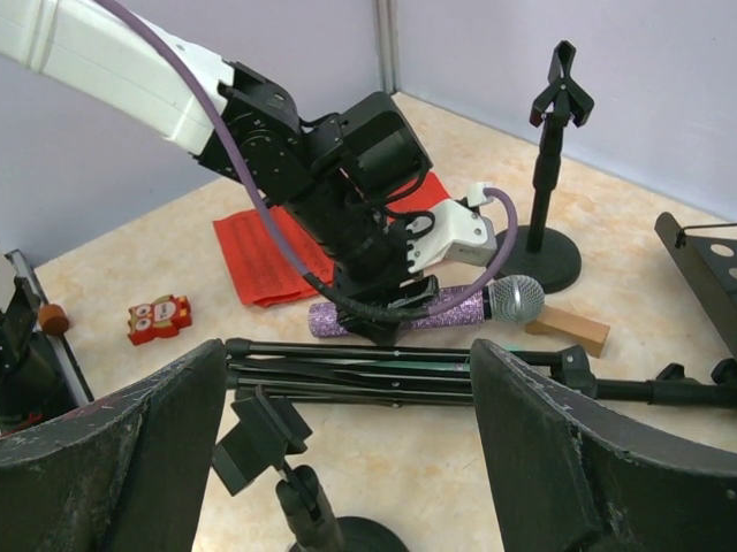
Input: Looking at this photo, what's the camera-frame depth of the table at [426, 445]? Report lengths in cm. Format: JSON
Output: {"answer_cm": 45}
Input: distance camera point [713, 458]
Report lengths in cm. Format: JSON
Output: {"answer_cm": 7}
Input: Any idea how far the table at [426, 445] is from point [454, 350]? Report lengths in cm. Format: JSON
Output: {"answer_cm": 9}
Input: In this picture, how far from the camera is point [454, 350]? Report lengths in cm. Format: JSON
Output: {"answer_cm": 44}
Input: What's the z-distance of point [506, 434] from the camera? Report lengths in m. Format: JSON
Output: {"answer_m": 0.12}
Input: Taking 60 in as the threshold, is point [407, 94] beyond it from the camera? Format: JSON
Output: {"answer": false}
